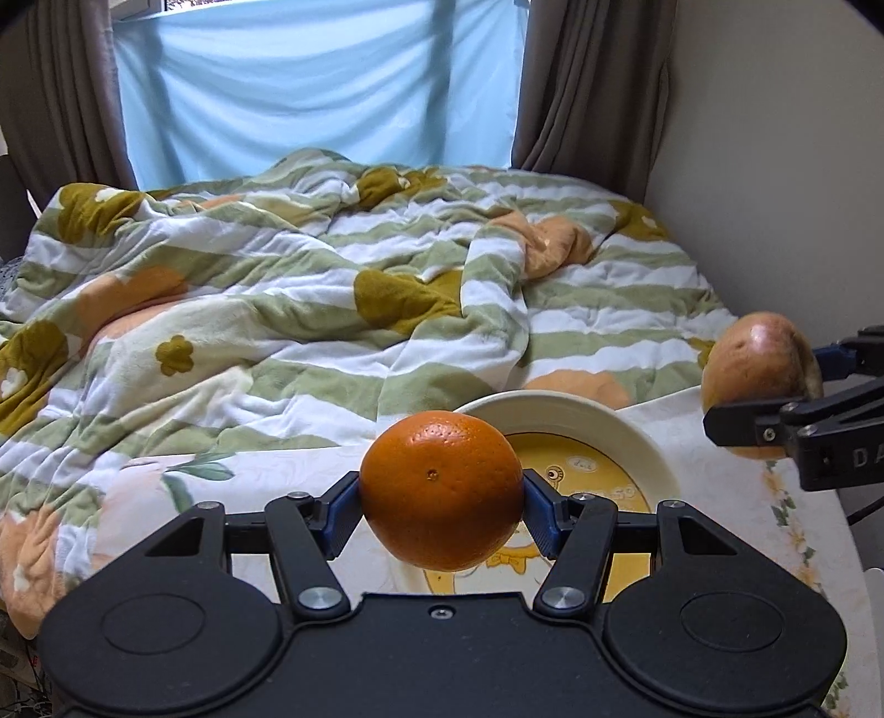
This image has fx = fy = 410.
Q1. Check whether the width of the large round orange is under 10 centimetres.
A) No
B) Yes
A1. B)

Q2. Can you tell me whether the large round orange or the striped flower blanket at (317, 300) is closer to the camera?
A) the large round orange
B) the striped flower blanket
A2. A)

